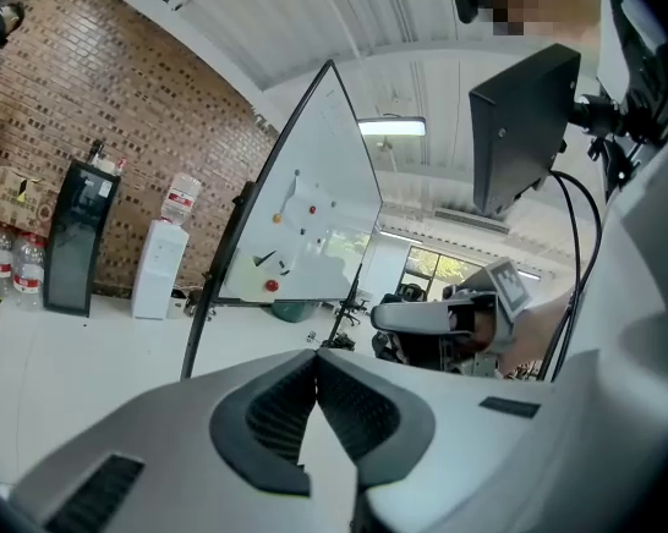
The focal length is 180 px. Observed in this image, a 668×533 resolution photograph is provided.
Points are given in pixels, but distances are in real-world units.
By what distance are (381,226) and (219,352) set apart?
5.635 meters

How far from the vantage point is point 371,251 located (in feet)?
20.550

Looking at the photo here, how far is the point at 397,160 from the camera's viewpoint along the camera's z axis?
2720 mm

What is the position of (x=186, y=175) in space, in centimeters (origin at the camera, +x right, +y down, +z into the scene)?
(-133.1, -81.6, 125.4)

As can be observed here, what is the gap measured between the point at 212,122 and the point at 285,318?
296.9cm

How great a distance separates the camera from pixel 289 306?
308.8 centimetres

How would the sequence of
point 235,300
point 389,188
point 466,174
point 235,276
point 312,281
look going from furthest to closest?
1. point 389,188
2. point 466,174
3. point 312,281
4. point 235,300
5. point 235,276

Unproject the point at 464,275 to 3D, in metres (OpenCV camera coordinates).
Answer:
(4.209, 0.349, 5.371)

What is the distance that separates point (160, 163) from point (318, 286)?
1.934 metres

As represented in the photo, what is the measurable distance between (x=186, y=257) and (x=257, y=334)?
1.268 m

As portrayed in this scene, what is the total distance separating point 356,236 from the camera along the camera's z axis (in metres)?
1.293

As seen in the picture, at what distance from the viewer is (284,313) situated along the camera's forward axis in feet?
9.905

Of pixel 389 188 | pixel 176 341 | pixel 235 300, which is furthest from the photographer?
pixel 389 188

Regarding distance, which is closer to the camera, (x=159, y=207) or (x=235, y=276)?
(x=235, y=276)

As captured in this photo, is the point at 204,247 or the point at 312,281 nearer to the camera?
the point at 312,281

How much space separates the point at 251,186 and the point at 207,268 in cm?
209.3

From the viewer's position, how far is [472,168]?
2.147 metres

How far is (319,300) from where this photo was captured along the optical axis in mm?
1095

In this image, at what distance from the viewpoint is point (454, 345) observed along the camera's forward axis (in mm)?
174

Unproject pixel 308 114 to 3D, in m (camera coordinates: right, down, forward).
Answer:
(-0.077, -0.518, 0.505)

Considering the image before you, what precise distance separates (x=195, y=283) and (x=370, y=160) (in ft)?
7.543

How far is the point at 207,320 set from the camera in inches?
71.80
